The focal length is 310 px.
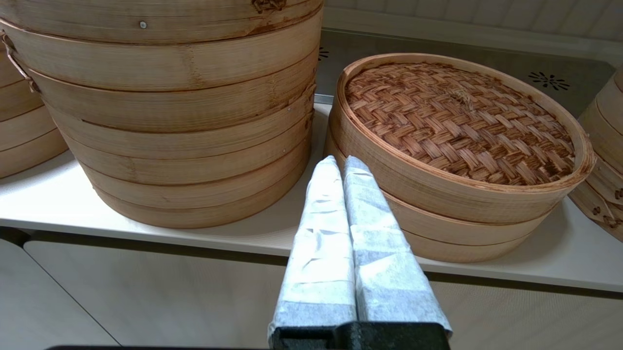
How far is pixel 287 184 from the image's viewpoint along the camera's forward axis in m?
0.356

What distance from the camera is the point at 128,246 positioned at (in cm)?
32.5
